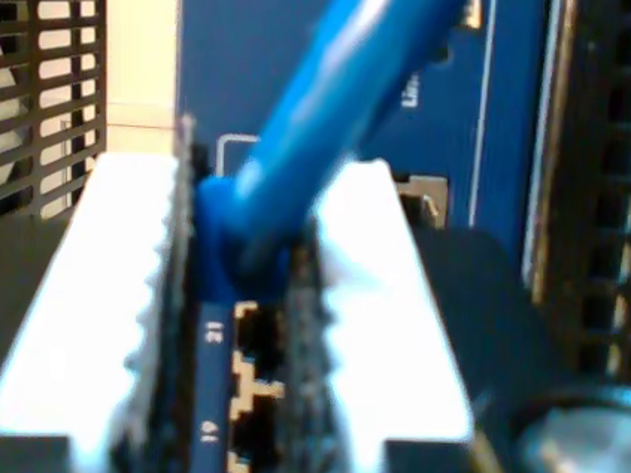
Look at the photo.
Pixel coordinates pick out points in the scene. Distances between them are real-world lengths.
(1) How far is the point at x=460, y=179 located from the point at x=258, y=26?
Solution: About 1.3 inches.
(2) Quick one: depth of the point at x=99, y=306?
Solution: About 3.0 inches.
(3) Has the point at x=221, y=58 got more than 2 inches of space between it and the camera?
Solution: Yes.
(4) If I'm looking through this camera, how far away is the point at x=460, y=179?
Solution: About 4.5 inches.
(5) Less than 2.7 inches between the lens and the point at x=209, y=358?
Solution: No.
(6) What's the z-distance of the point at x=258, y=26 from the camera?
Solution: About 4.5 inches.
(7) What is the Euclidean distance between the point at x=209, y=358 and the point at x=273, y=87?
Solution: About 1.5 inches.
